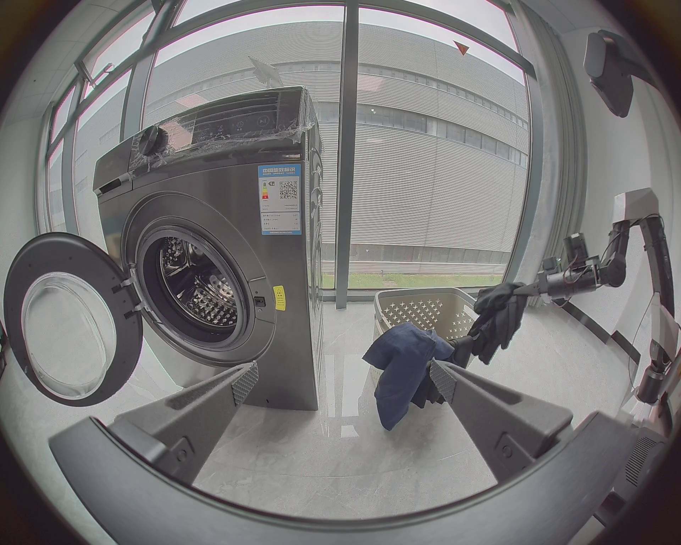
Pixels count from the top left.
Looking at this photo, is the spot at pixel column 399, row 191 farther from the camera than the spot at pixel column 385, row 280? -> No.
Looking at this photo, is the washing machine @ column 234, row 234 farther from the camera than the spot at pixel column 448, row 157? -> No.
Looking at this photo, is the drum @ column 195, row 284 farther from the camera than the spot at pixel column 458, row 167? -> No.
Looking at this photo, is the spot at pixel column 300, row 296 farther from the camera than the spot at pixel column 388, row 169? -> No.
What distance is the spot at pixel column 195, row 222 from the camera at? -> I'd say 27.8 centimeters.
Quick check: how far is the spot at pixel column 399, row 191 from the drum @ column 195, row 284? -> They're about 112.4 centimeters apart.
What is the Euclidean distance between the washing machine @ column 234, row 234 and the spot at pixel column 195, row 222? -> It's about 8.6 centimeters.
